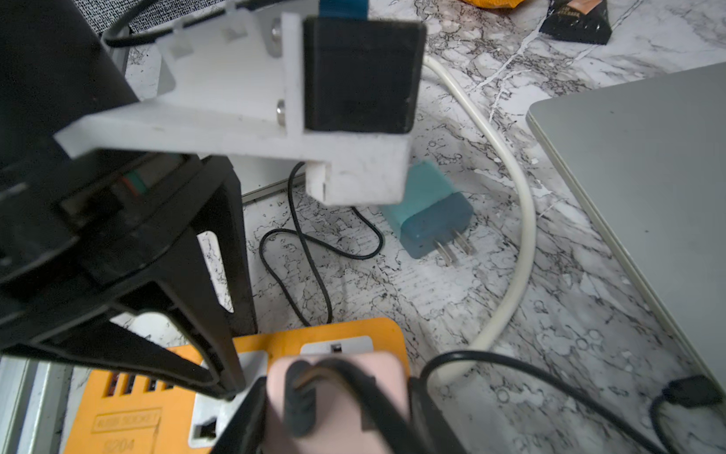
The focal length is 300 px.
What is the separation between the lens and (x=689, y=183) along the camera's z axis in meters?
0.185

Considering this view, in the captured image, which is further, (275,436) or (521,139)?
(521,139)

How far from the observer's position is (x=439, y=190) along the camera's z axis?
184 mm

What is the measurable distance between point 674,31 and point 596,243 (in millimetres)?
233

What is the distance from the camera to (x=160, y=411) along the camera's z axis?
0.126m

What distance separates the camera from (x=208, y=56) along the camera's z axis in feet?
0.271

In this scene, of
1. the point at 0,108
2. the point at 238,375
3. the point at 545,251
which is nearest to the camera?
the point at 0,108

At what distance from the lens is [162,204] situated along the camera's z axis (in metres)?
0.091

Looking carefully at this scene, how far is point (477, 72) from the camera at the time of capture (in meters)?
0.286

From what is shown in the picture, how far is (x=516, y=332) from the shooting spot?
0.163 meters

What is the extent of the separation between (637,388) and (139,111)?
8.78 inches

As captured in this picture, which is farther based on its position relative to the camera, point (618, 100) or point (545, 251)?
point (618, 100)

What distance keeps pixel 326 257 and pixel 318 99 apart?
0.131 meters

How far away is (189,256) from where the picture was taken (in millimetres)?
94

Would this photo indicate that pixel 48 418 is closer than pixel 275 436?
No

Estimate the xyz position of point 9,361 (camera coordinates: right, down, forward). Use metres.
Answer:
(-0.239, 0.085, 0.179)

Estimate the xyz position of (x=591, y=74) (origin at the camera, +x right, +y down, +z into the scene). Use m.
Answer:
(0.189, -0.119, 0.264)

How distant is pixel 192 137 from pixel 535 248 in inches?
7.42

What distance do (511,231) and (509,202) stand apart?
21mm

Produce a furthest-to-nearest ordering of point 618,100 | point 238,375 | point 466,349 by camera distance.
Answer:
point 618,100 > point 466,349 > point 238,375

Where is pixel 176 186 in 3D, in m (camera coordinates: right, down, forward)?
(-0.067, -0.013, 0.100)

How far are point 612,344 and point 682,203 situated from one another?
0.289ft

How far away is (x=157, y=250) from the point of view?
0.081 meters
